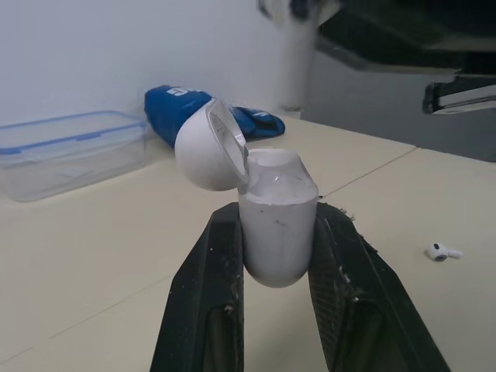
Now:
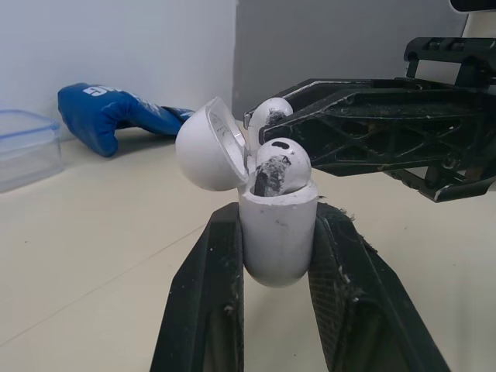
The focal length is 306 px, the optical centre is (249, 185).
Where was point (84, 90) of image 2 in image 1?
[168, 91]
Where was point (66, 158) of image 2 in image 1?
[149, 154]
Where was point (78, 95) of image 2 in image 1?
[162, 96]
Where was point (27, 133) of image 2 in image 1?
[119, 130]
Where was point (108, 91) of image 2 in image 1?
[188, 91]
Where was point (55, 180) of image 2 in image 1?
[140, 174]
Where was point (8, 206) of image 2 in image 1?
[101, 194]
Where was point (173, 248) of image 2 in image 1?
hidden
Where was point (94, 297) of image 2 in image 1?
hidden
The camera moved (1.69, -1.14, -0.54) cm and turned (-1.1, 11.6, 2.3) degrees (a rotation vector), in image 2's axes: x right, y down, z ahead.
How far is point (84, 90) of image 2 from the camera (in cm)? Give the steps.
Match in image 1: (168, 91)
Lens distortion: small
Without the rotation = (168, 91) rotated by (1.1, -11.6, -2.3) degrees = (92, 82)
Disparity in x = 92 - 84 = 8 px, too small to triangulate
Depth: about 48.4 cm
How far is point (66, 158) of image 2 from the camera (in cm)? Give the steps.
Match in image 1: (149, 154)
Lens distortion: small
Without the rotation = (149, 154) rotated by (1.1, -11.6, -2.3) degrees = (73, 151)
Disparity in x = 73 - 66 = 7 px, too small to triangulate
Depth: about 50.6 cm
